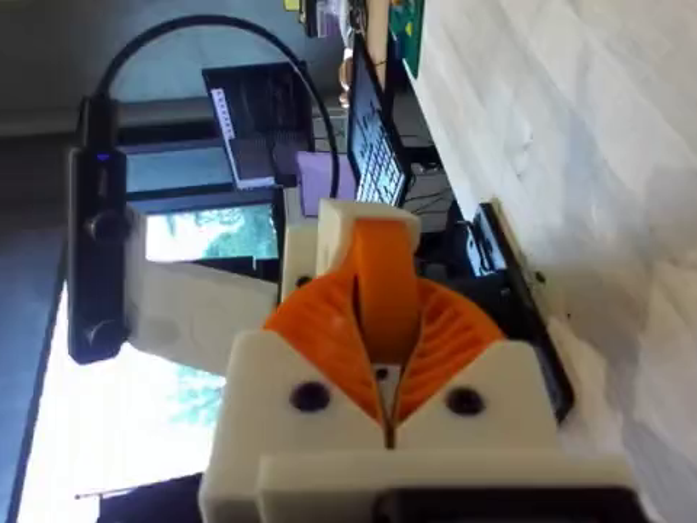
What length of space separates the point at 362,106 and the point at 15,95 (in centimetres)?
237.3

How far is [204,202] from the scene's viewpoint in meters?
2.855

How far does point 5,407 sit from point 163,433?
609mm

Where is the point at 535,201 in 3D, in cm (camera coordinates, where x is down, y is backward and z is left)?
(-4.5, -39.0, -14.0)

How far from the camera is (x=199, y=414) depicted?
2.367 m

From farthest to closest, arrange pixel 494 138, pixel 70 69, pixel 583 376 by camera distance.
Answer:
1. pixel 70 69
2. pixel 494 138
3. pixel 583 376

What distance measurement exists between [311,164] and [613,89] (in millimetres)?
1368

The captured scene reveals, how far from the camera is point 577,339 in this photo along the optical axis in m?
0.353

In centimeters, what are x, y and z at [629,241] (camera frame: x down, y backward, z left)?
(-1.1, -28.4, -15.4)

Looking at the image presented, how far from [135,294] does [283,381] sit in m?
0.216

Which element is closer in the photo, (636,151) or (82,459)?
(636,151)

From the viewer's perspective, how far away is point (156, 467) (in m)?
2.270

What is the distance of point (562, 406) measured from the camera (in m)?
0.365

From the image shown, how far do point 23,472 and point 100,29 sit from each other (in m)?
1.845

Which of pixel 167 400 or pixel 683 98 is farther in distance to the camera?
pixel 167 400

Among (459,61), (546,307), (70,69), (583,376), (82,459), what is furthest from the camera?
(70,69)

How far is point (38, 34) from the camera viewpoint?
2.361m

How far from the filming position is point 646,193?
10.43 inches

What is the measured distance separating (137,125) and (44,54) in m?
0.478

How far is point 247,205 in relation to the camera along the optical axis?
9.504ft

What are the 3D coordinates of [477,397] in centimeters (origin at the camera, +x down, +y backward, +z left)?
(3.0, -11.5, -2.8)

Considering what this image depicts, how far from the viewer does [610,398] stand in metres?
0.322

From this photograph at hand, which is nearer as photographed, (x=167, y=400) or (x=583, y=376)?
(x=583, y=376)
